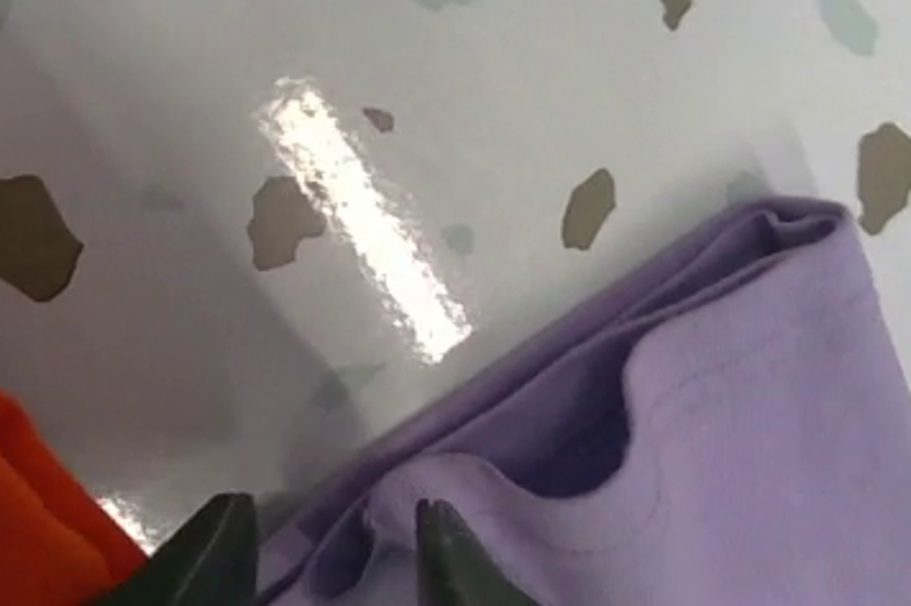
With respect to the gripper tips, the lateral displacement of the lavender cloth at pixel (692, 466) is 6 centimeters right.
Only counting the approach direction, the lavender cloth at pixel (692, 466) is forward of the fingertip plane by 2 centimeters.
